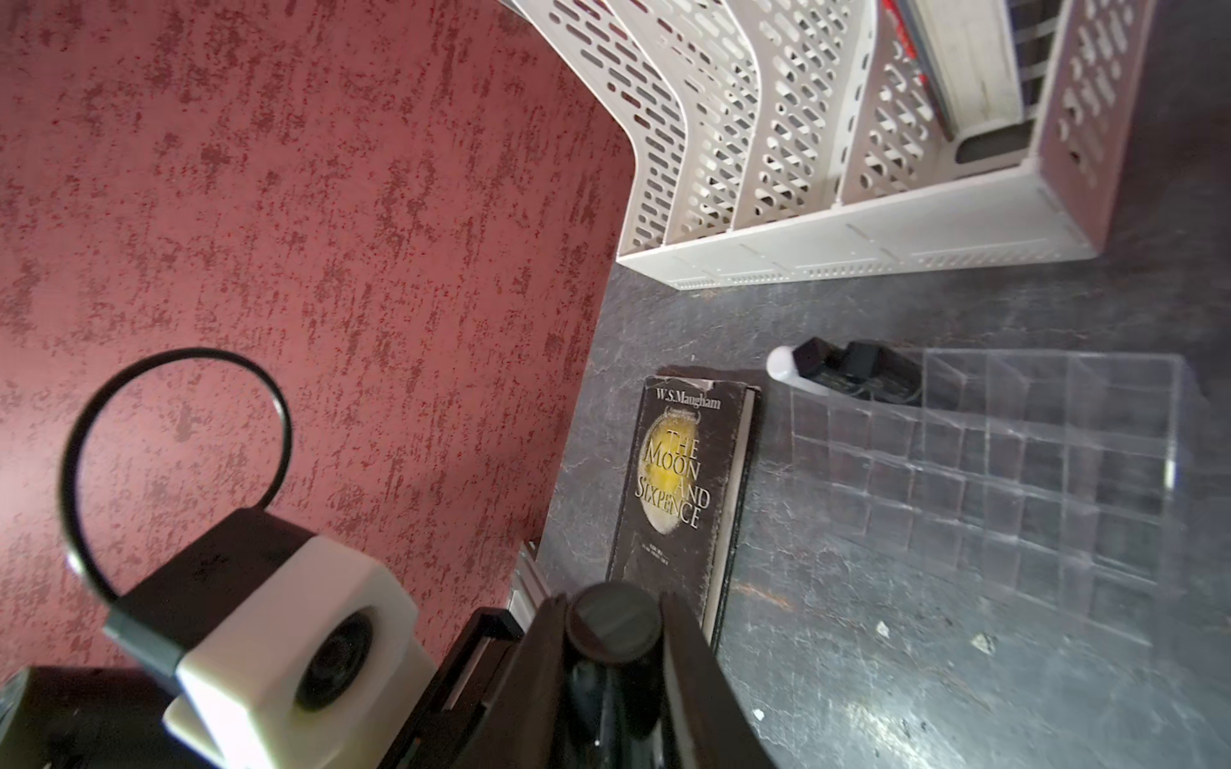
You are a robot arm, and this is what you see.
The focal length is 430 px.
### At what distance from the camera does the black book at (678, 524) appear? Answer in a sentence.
Seen from the camera, the black book at (678, 524) lies at a depth of 38.9cm.

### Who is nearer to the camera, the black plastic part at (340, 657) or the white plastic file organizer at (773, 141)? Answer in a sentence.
In this photo, of the black plastic part at (340, 657) and the white plastic file organizer at (773, 141), the one closer to the camera is the black plastic part.

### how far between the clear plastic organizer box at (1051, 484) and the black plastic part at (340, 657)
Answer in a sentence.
A straight line from the clear plastic organizer box at (1051, 484) to the black plastic part at (340, 657) would be 29.2cm long.

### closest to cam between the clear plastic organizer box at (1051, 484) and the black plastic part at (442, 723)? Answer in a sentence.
In the depth comparison of the clear plastic organizer box at (1051, 484) and the black plastic part at (442, 723), the closer one is the black plastic part.

